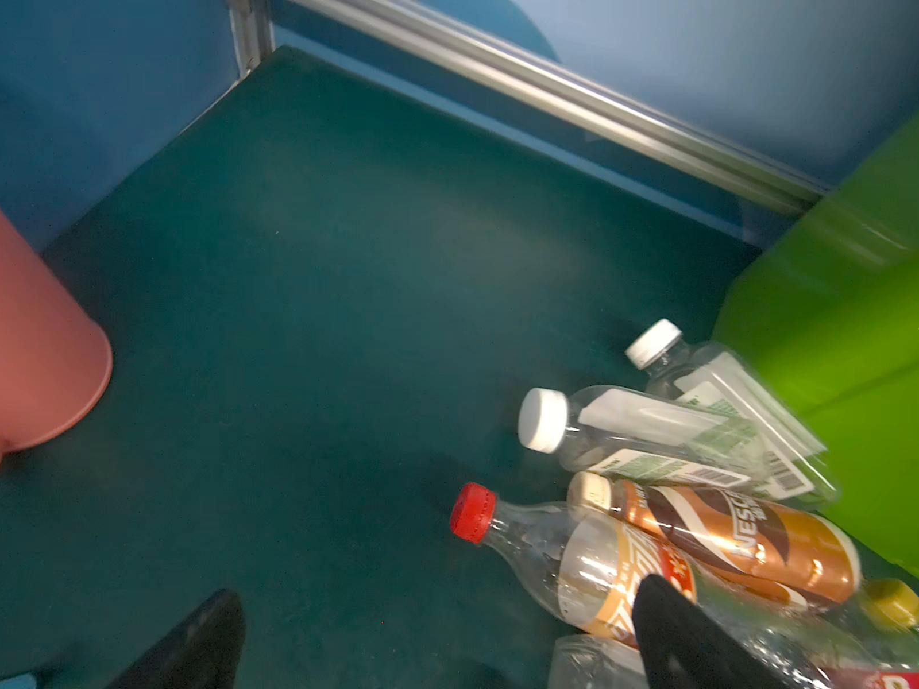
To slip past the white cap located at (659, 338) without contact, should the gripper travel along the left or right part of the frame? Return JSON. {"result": "left"}
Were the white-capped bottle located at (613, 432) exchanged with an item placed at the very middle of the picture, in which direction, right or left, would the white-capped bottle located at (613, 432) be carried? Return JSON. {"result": "left"}
